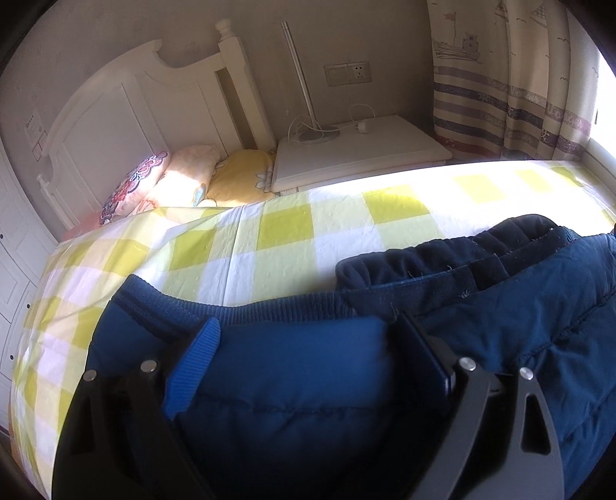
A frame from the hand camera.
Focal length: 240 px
* **the spot at <482, 132> depth:** 51.8 cm
* **extra depth of the spot at <242, 190> over the spot at <413, 222>:** 45.7 cm
* **distant one of the spot at <392, 94>, the spot at <437, 87>:** the spot at <392, 94>
